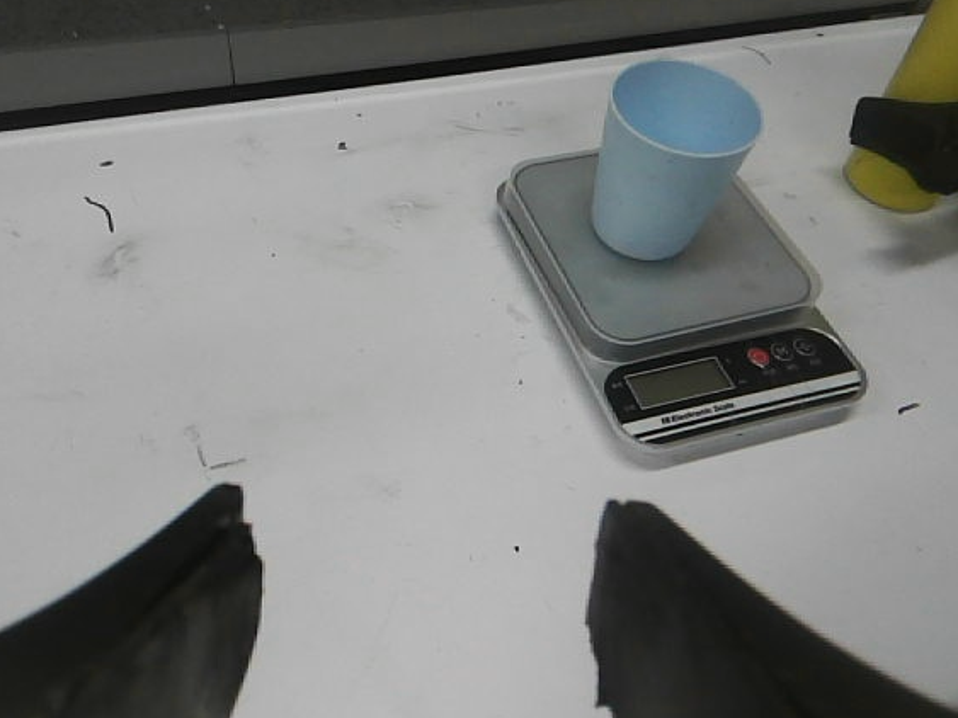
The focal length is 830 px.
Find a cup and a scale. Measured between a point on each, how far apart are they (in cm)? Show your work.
Cup: at (683, 123), depth: about 44.5 cm
Scale: at (705, 349), depth: about 44.3 cm
Offset in the image plane: about 12.1 cm
Depth offset = 44.5 - 44.3 = 0.2 cm
Total distance = sqrt(offset in the image plane^2 + depth offset^2) = sqrt(12.1^2 + 0.2^2) = 12.1 cm
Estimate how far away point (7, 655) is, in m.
0.072
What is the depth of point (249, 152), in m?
0.543
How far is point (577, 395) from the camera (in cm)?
44.5
